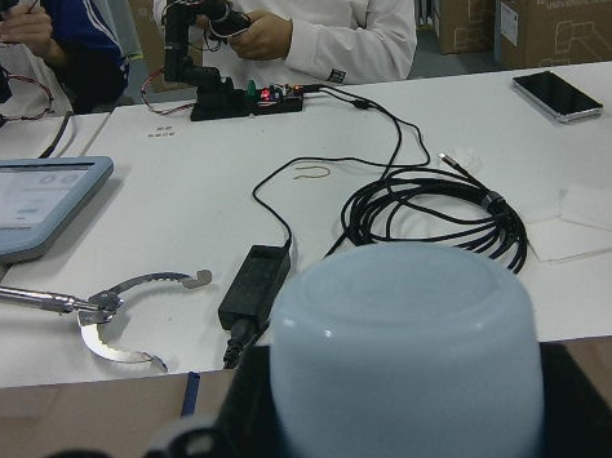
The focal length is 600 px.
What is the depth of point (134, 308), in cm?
67.2
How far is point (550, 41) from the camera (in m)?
2.515
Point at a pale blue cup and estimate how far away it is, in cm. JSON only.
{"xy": [406, 350], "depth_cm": 10.6}
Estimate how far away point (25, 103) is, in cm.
114.8
